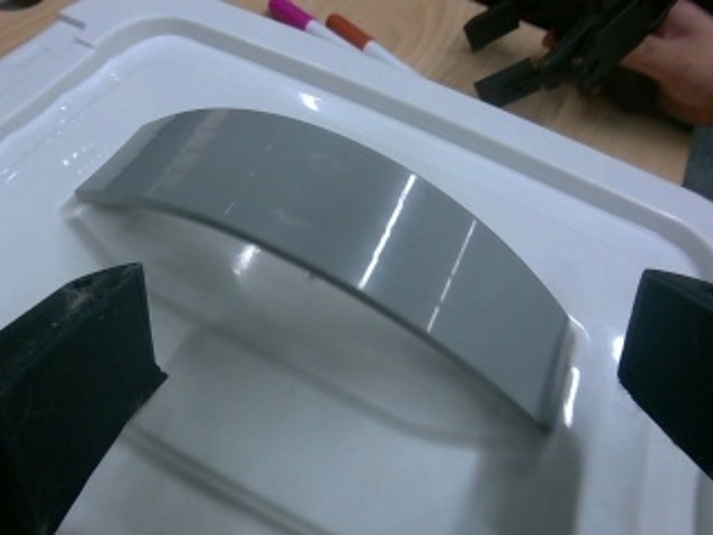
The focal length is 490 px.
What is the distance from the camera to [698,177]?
1319 mm

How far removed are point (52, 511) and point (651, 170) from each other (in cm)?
40.3

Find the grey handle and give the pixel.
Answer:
(335, 239)

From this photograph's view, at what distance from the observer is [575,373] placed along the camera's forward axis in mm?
185

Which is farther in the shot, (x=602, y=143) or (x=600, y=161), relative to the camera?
(x=602, y=143)

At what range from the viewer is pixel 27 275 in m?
0.182

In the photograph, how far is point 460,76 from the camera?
385mm

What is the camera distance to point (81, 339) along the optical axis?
0.224 feet

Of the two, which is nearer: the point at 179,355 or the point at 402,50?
the point at 179,355

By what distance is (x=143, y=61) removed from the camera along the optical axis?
25.1cm

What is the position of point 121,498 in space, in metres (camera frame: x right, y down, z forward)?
(-0.067, 0.066, 0.136)

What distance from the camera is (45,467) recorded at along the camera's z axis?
62 mm

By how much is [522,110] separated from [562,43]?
0.207 ft

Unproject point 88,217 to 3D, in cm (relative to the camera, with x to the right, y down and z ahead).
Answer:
(-11.1, -2.1, 19.6)

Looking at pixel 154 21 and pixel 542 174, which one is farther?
pixel 154 21

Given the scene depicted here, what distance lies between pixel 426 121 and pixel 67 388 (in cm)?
21.4

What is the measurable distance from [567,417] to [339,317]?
89 millimetres

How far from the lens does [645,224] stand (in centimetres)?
22.9
